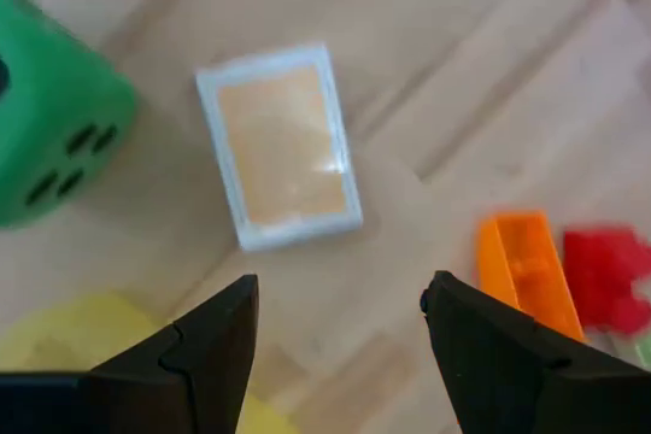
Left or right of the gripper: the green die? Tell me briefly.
That's left.
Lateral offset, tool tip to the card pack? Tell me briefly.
I'd say 2.4 centimeters to the left.
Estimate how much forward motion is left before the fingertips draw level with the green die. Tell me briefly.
Close to 3.2 centimeters.
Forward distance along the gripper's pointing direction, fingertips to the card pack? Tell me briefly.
The card pack: 10.0 centimeters.
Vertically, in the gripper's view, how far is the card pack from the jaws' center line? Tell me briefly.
Roughly 2.4 centimeters up.
